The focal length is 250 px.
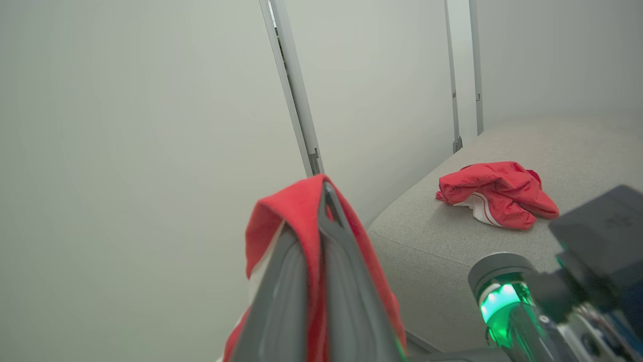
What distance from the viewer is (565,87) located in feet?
3.464

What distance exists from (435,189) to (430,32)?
938 millimetres

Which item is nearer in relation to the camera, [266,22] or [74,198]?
[74,198]

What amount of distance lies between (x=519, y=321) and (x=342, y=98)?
31.88 inches

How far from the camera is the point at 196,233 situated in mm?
586

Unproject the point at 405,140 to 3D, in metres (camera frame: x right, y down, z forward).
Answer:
(0.388, -0.156, 1.147)

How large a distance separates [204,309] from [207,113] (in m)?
0.489

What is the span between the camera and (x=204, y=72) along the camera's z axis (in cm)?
56.5

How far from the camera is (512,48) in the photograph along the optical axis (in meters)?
1.154

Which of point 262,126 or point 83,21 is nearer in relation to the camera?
point 83,21

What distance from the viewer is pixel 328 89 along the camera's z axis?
0.813 meters

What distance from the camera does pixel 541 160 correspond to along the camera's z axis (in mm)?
626

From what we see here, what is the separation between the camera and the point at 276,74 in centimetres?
68.8

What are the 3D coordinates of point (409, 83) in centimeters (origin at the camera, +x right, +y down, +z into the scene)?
(39.6, -40.9, 111.6)

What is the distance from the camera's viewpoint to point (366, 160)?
980 millimetres

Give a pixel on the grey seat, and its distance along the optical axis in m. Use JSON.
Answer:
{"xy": [578, 165], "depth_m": 0.553}

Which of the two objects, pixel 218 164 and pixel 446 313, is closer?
pixel 446 313

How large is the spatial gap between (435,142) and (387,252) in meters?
0.994
